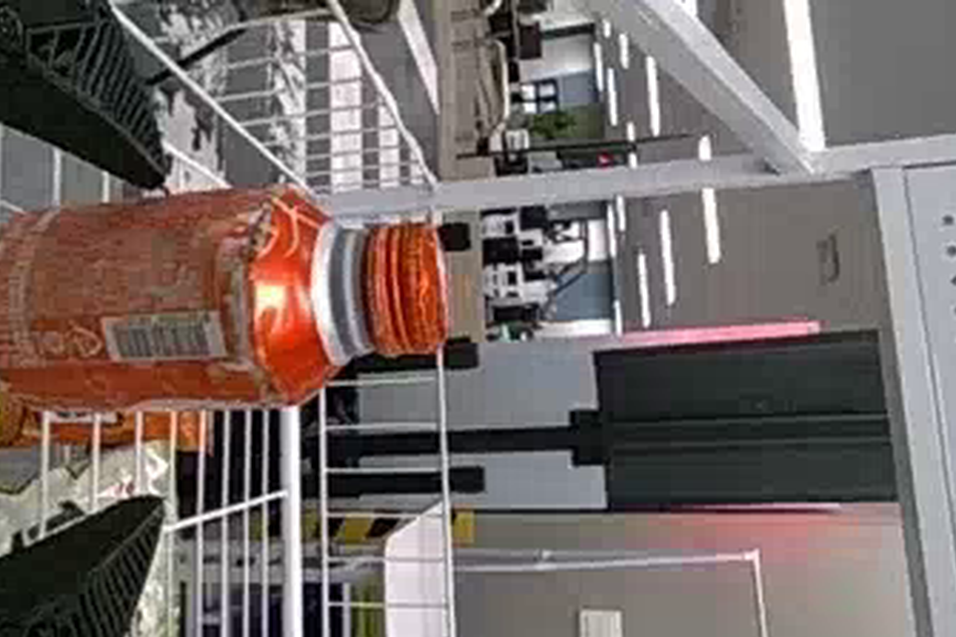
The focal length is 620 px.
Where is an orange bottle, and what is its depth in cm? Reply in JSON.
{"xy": [192, 301], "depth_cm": 15.3}
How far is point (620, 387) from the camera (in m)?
1.292
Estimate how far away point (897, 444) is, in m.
0.322
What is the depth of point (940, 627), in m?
0.305
